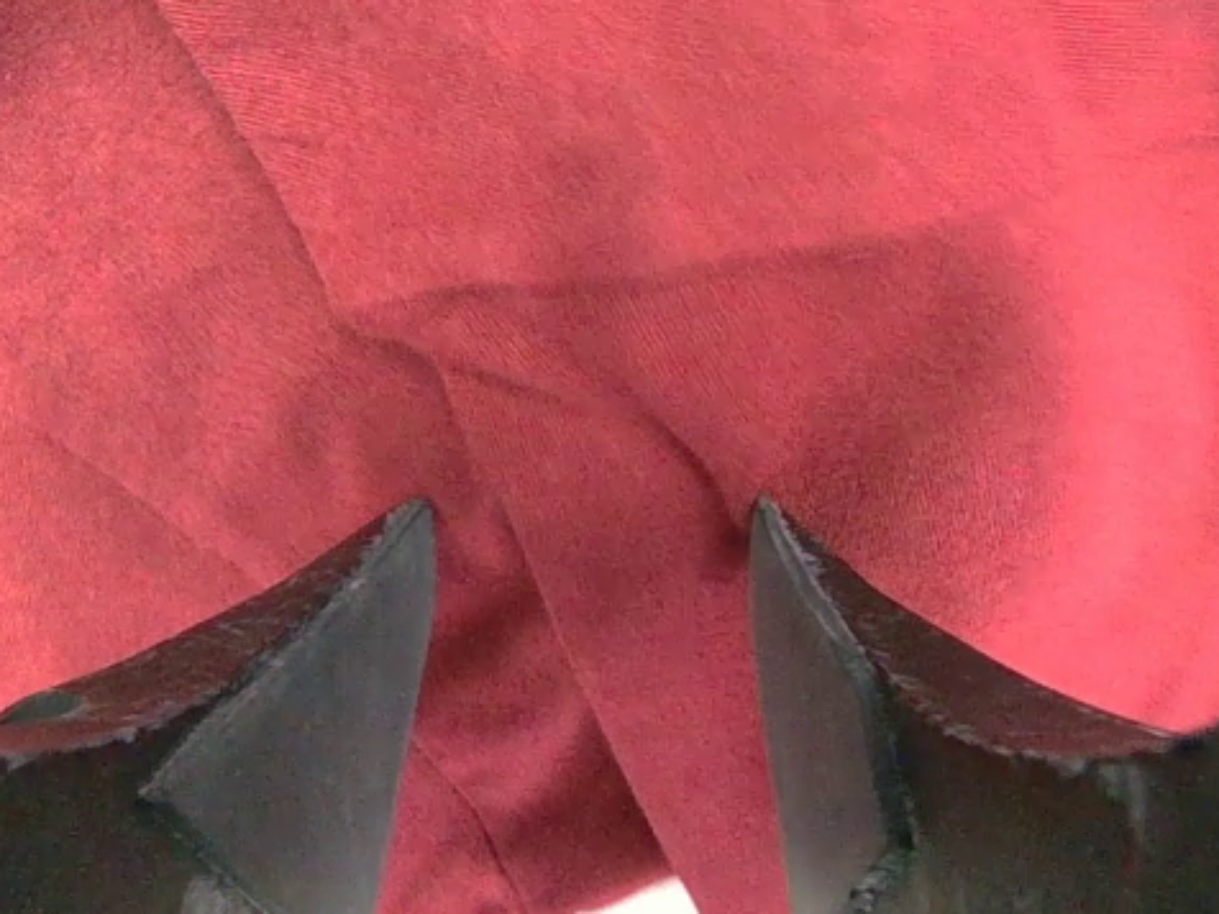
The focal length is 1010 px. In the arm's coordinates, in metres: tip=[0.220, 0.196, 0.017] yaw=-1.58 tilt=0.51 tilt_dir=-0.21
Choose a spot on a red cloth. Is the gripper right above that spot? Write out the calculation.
Red cloth: pixel (587, 170)
Going straight down, the gripper lands at: (586, 526)
Gap right in the picture ≈ 0.002 m
Gap up in the picture ≈ 0.052 m
Picture right, in the arm's axes = (cos(yaw), sin(yaw)) = (cos(-1.58), sin(-1.58)) = (-0.009, -1.000)
Picture up, in the arm's axes = (-sin(yaw), cos(yaw)) = (1.000, -0.009)
Move = gap right · picture right + gap up · picture up = 0.002 · (-0.009, -1.000) + 0.052 · (1.000, -0.009) = (0.052, -0.002) m
Target = tip + move = (0.220, 0.196) + (0.052, -0.002) = (0.272, 0.194) m
Length of the move = √(0.052² + (-0.002)²) = 0.052 m
Lined up (within 0.02 m)? 0.052 ≥ 0.02, so no
